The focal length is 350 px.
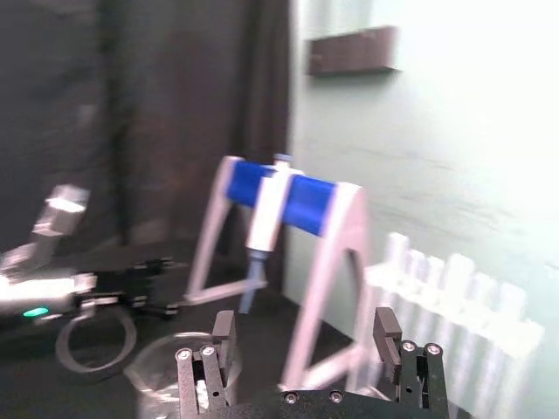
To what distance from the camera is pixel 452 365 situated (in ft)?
2.46

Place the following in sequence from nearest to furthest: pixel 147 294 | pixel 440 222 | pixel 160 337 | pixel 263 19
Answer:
pixel 147 294 < pixel 160 337 < pixel 440 222 < pixel 263 19

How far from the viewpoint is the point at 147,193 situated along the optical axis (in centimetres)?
88.1

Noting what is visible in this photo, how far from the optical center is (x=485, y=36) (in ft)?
2.04

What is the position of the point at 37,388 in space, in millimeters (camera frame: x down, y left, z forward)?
(220, 297, 419)

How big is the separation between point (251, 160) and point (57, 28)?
20.76 inches

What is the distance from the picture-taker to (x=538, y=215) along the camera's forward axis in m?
0.59

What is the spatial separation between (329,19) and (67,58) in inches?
24.77

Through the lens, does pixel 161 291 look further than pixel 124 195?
No

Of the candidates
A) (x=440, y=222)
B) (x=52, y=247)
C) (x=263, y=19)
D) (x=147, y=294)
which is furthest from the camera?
(x=263, y=19)

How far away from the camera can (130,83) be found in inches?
31.14

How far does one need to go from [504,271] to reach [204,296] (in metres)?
0.57

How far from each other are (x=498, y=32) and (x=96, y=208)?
0.90 metres

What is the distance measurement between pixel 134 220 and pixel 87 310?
0.48m

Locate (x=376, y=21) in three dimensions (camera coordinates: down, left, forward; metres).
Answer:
(-0.440, -0.228, 0.794)

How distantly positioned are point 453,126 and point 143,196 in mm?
736

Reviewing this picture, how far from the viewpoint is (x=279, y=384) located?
46.3cm

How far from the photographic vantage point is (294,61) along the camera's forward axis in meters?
0.97

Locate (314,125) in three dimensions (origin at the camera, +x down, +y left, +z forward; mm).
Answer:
(-240, -99, 971)

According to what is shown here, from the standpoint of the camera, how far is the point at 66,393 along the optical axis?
41.7cm

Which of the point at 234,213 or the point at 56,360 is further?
the point at 234,213

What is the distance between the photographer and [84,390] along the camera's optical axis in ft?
1.39

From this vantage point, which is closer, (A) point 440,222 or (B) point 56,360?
(B) point 56,360
